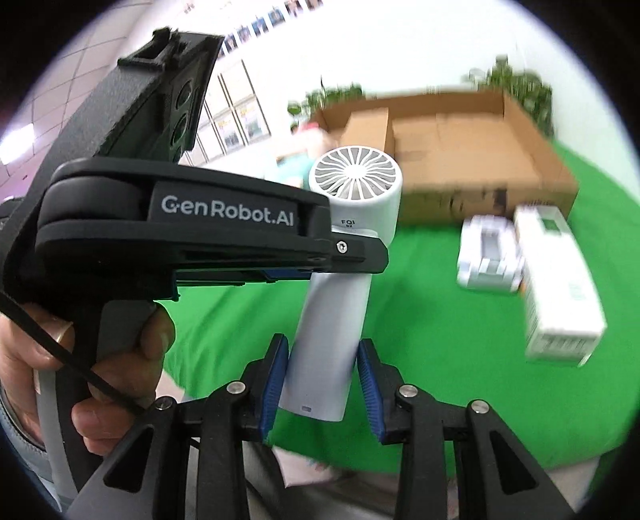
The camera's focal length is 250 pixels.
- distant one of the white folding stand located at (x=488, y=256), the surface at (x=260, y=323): the surface at (x=260, y=323)
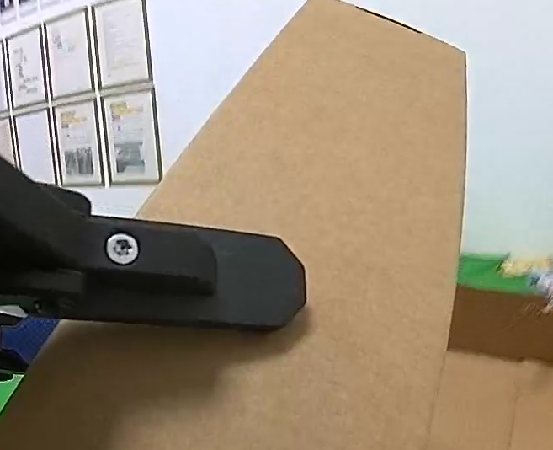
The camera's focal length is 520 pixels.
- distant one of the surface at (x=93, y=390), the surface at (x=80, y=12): the surface at (x=80, y=12)
